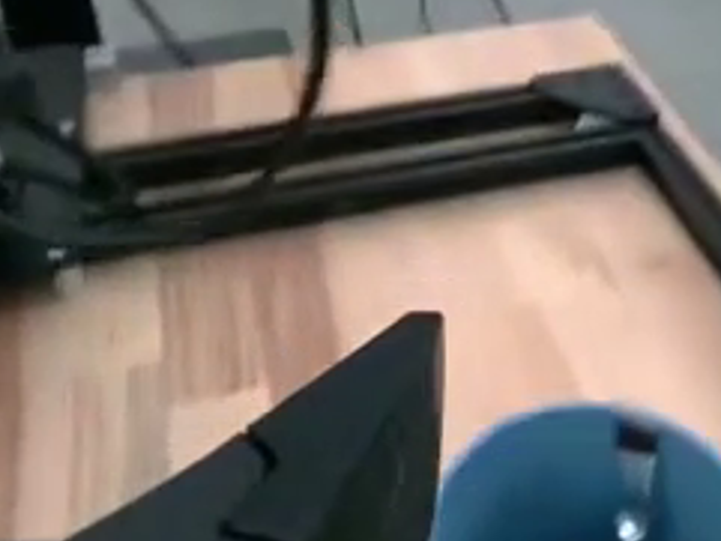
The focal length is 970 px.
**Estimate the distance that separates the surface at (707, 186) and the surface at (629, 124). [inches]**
2.6

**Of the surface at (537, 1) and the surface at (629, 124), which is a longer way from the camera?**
surface at (537, 1)

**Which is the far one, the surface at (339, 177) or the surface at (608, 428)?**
surface at (339, 177)

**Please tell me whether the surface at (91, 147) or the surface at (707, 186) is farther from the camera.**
surface at (91, 147)

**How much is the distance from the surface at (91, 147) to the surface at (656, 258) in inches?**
13.0

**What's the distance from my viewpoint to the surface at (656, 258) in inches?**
19.2

